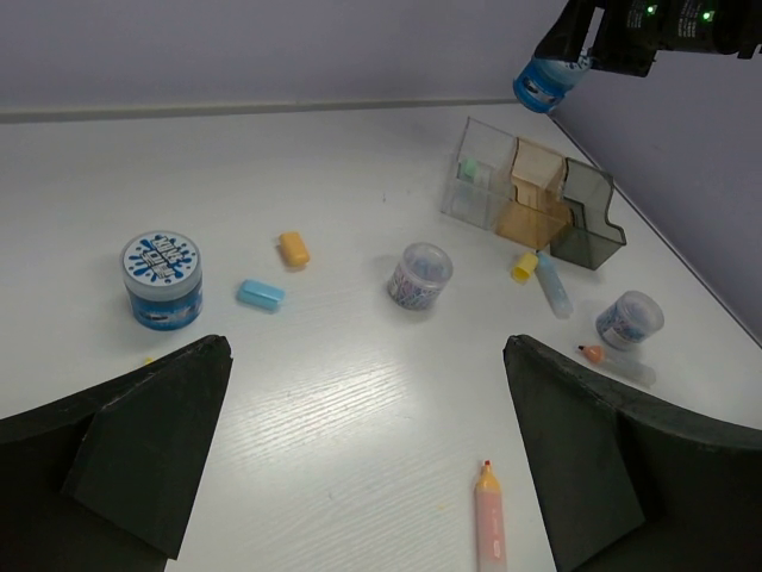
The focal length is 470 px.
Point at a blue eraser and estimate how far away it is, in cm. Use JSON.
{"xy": [260, 294], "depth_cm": 46.2}
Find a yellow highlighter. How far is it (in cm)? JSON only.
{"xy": [294, 253], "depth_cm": 50.5}
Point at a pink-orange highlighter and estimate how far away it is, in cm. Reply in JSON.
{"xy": [491, 530], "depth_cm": 39.9}
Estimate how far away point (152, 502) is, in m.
0.103
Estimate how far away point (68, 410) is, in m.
0.087
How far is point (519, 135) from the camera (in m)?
0.819
